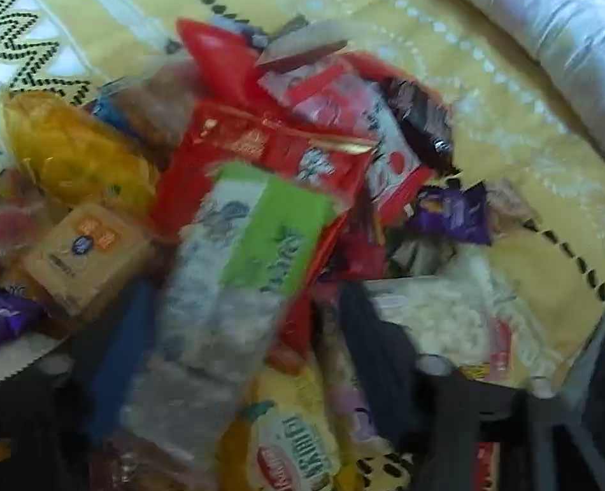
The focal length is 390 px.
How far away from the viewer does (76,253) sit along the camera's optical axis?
0.126m

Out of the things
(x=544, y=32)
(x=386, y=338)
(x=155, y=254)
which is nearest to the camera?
(x=386, y=338)

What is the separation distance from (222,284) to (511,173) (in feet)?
0.971

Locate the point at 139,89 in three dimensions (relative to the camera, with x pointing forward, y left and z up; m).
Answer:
(0.173, 0.081, 0.078)

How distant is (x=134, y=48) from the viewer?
11.21 inches

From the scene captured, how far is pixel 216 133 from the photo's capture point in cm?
16.3

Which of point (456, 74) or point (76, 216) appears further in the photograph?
point (456, 74)

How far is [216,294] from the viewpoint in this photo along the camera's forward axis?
0.114 meters

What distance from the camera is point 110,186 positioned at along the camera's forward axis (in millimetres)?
150

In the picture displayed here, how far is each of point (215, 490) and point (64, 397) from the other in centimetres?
7.6

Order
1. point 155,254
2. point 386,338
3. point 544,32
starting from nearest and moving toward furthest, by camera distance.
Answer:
point 386,338 → point 155,254 → point 544,32

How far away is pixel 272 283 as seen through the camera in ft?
0.381

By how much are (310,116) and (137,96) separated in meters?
0.086

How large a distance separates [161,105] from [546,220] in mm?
306

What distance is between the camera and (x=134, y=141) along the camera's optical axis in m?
0.164

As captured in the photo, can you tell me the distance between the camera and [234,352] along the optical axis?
4.39 inches

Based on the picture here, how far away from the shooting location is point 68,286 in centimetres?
11.9

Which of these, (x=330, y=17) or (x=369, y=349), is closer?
(x=369, y=349)

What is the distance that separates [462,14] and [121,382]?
507mm

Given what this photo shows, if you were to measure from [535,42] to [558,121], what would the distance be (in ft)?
0.308

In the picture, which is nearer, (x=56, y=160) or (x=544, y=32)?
(x=56, y=160)

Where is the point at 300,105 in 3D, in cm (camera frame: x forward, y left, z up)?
(17.6, 0.0, 6.6)

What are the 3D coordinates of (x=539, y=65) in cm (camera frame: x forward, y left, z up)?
(38.3, -30.5, 20.5)
